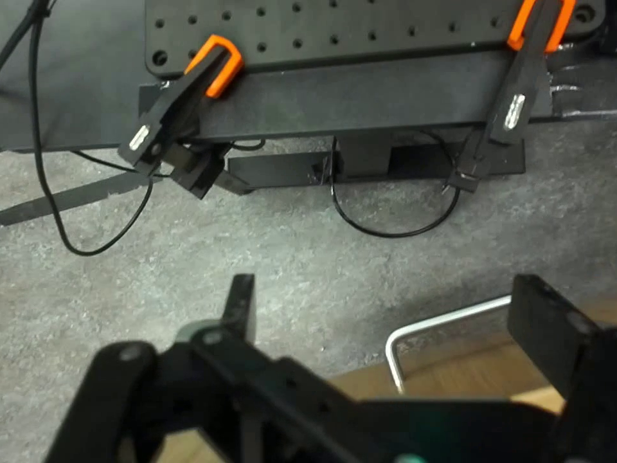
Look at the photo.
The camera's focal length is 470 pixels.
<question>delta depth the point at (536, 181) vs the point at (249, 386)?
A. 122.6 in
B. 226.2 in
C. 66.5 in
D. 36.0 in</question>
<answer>D</answer>
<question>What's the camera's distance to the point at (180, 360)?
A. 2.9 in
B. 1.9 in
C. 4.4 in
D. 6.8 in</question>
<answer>C</answer>
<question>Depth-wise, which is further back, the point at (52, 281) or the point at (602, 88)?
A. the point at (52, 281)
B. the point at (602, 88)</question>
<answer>A</answer>
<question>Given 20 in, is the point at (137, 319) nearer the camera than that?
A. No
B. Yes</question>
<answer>A</answer>
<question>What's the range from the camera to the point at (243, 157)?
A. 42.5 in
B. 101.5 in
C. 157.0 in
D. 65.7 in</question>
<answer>A</answer>
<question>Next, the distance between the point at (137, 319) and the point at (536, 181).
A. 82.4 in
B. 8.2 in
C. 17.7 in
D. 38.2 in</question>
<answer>D</answer>
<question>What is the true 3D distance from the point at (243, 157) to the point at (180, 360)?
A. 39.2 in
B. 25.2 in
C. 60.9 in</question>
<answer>A</answer>
